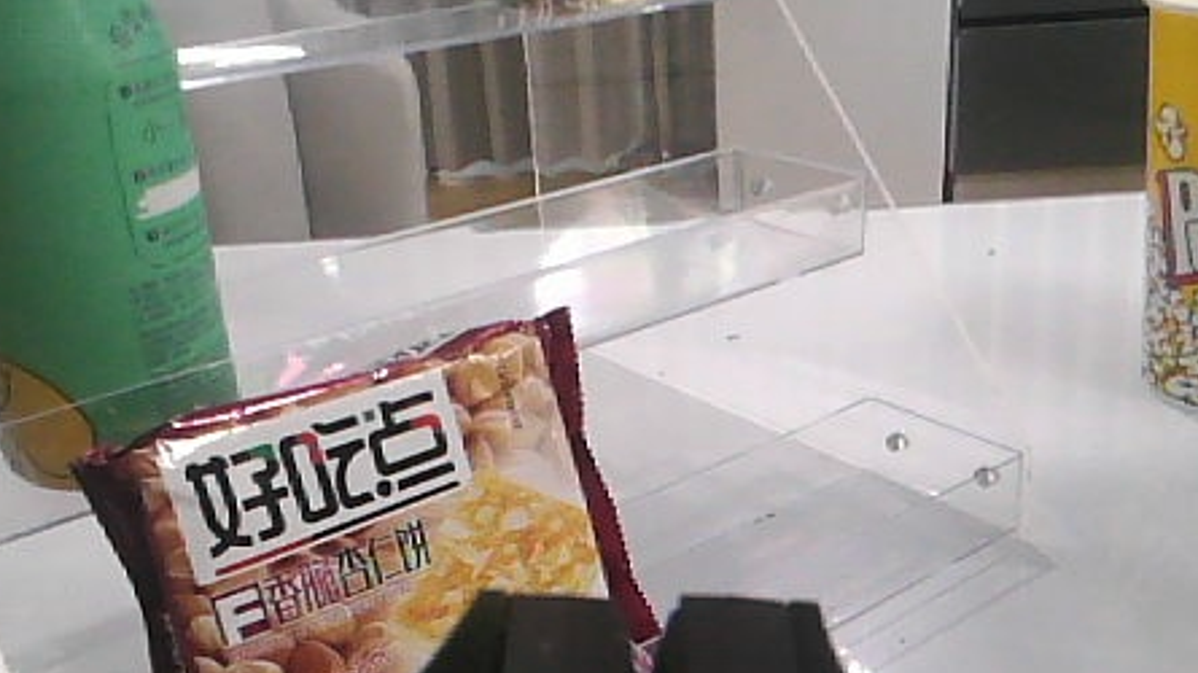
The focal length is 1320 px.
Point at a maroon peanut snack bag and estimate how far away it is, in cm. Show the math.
Position in the image: (364, 561)
Edges: (149, 648), (609, 493)
Span in the image = √((609 - 149)² + (648 - 493)²) = 485 px
True span ≈ 14.4 cm
Distance = focal length × true span / span in the image = 1320 × 14.4 / 485 = 39.2 cm
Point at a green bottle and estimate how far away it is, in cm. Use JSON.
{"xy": [55, 130], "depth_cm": 33.5}
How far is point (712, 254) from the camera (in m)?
0.51
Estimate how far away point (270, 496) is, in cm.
35.3
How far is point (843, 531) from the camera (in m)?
0.50
